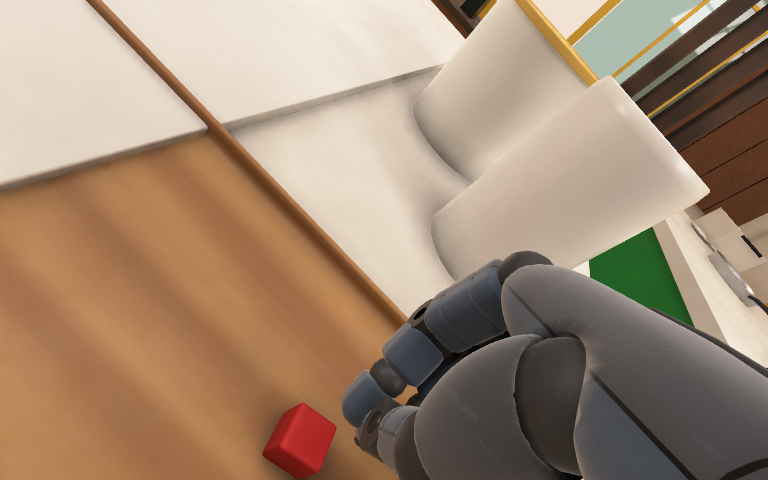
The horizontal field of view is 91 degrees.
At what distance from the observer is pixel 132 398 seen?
151 millimetres

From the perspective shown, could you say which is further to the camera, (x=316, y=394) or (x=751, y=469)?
(x=316, y=394)

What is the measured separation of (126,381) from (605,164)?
0.302 meters

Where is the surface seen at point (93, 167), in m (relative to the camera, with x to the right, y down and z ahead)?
(-0.148, -0.037, 0.192)

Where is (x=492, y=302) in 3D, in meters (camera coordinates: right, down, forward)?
(0.033, 0.019, 0.115)

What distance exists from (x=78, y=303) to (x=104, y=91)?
128mm

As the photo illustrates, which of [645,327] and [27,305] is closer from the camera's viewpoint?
[645,327]

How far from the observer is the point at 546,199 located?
0.955 ft

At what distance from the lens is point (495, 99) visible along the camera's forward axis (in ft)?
1.413

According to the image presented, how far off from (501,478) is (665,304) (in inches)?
64.45

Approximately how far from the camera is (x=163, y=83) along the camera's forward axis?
244mm

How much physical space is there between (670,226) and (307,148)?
193.1 cm

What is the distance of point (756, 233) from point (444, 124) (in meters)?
4.181

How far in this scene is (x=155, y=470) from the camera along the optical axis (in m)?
0.144

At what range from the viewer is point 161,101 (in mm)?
235

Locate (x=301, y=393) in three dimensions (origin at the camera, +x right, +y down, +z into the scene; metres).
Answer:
(-0.043, 0.080, 0.196)

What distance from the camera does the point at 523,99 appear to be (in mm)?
420

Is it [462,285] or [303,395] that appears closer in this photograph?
[462,285]

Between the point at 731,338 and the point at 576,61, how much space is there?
47.68 inches

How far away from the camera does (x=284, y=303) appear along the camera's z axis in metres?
0.219

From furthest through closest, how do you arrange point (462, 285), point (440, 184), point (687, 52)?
point (440, 184) → point (687, 52) → point (462, 285)

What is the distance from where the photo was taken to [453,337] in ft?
0.422

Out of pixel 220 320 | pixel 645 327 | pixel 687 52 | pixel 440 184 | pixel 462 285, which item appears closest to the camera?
pixel 645 327
